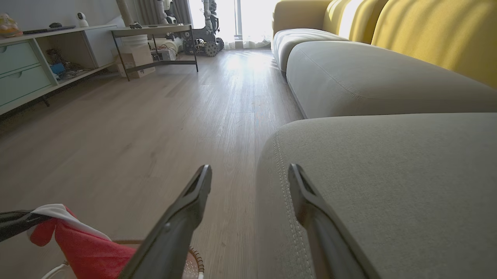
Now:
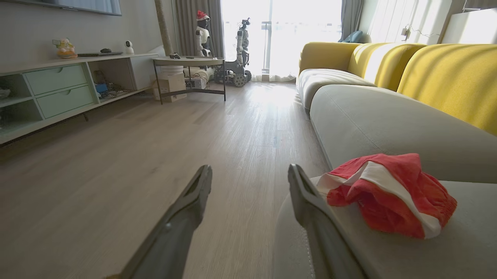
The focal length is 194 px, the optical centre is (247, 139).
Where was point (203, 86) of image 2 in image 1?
[172, 58]
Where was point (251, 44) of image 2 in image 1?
[219, 8]
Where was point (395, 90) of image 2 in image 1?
[369, 43]
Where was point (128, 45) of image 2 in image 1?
[81, 18]
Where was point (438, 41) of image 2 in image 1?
out of view
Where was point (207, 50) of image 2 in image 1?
[172, 18]
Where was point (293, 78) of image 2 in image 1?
[268, 43]
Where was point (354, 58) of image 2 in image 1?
[328, 15]
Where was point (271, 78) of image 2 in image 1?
[245, 45]
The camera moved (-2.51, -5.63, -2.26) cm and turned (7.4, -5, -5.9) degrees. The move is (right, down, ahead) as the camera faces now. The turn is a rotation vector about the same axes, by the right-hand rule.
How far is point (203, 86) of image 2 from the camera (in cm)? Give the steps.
Match in image 1: (172, 58)
Lens distortion: small
With the camera's turn undone = (172, 58) rotated by (-7.4, 5, 5.9) degrees = (200, 82)
Parallax in y = 82 - 86 = -4 px, too small to triangulate
Depth: about 286.0 cm
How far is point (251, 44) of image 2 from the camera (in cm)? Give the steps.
Match in image 1: (219, 8)
Lens distortion: small
With the camera's turn undone = (219, 8) rotated by (-7.4, 5, 5.9) degrees = (249, 41)
Parallax in y = 41 - 44 = -3 px, too small to triangulate
Depth: about 348.5 cm
